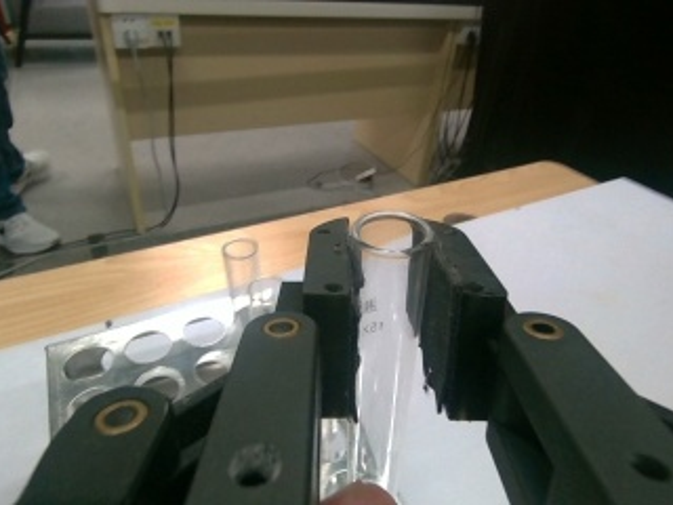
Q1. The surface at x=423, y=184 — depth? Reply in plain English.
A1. Seen from the camera, the surface at x=423, y=184 lies at a depth of 6.5 ft.

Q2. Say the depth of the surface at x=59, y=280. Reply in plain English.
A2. The distance from the camera to the surface at x=59, y=280 is 1.2 ft.

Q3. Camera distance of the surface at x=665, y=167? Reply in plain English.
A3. In this image, the depth of the surface at x=665, y=167 is roughly 3.6 ft.

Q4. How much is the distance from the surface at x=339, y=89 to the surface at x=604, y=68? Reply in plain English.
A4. The surface at x=604, y=68 lies at a distance from the surface at x=339, y=89 of about 2.7 ft.

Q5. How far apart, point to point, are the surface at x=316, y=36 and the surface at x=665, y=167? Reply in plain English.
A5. Measured in 3D, the distance from the surface at x=316, y=36 to the surface at x=665, y=167 is 3.5 ft.

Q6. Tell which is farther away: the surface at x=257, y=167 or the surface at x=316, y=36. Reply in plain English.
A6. For the surface at x=257, y=167 versus the surface at x=316, y=36, the deeper object is the surface at x=257, y=167.

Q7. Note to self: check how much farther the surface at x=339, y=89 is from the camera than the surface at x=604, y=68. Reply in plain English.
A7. Along the optical axis, the surface at x=339, y=89 is offset behind the surface at x=604, y=68 by 1.5 ft.

